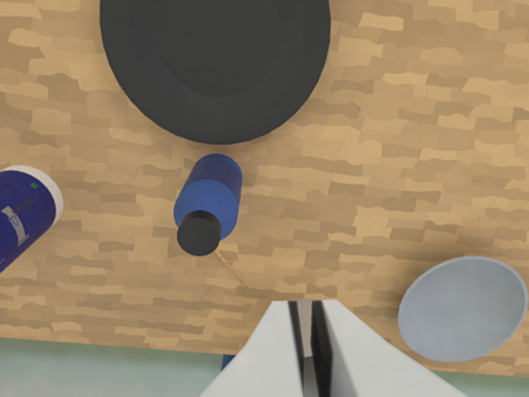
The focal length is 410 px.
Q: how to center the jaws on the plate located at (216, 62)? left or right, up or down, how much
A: 1.9 in to the left and 1.4 in up, then it's aligned.
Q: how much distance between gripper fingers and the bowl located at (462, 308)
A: About 16.4 in from the bowl located at (462, 308).
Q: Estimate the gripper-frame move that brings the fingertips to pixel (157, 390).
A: The fingertips need to go 5.2 in to the left, 13.0 in down and 10.6 in forward.
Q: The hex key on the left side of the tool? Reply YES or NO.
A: YES
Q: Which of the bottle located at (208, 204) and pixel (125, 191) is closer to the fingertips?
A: That would be the bottle located at (208, 204).
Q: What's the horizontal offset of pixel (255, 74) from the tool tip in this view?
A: For pixel (255, 74): 0.6 in to the left.
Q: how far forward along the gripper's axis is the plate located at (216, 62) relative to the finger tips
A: Something like 11.4 in.
